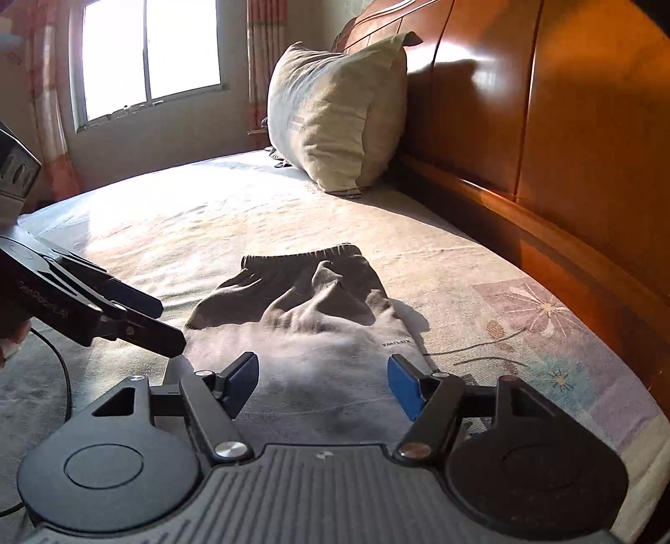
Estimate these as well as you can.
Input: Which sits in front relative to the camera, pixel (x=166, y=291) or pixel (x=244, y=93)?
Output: pixel (x=166, y=291)
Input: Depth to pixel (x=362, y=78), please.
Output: 48.3cm
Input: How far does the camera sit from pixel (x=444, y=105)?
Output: 45.4cm
